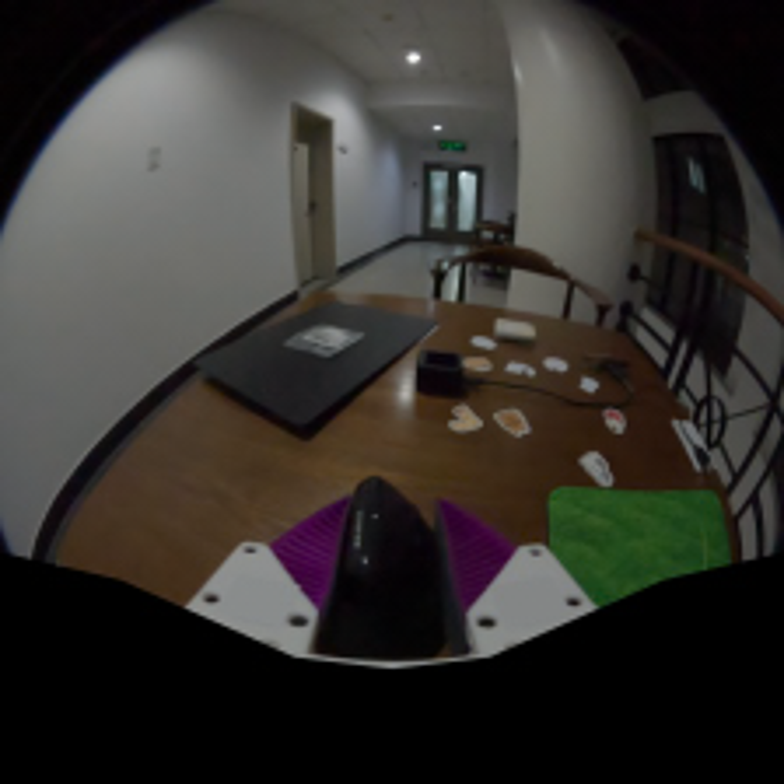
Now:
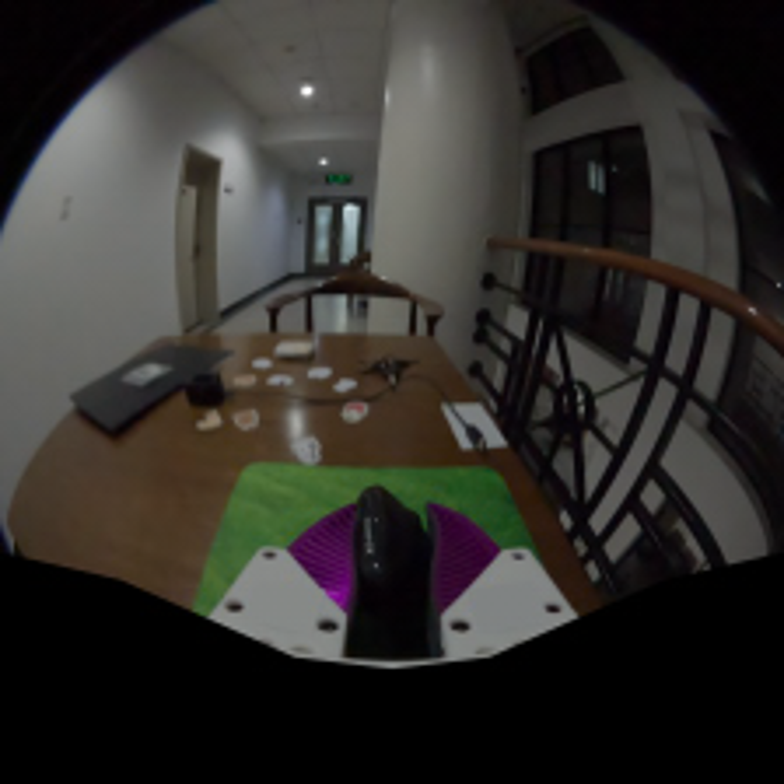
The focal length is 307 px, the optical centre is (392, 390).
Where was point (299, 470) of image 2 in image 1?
[603, 497]
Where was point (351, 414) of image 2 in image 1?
[614, 424]
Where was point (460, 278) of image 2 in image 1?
[610, 265]
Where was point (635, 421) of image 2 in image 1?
[754, 450]
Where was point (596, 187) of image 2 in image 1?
[697, 184]
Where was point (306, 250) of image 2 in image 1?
[422, 214]
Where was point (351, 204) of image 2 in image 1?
[467, 172]
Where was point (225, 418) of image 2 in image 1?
[484, 418]
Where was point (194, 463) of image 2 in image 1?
[475, 487]
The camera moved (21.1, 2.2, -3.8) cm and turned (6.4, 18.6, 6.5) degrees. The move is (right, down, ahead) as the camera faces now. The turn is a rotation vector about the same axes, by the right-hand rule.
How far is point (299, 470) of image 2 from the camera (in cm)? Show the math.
Match in image 1: (603, 497)
Lens distortion: too large to triangulate
Estimated depth ~ 28.4 cm
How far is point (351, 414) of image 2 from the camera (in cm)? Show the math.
Match in image 1: (614, 424)
Lens distortion: too large to triangulate
Estimated depth ~ 38.5 cm
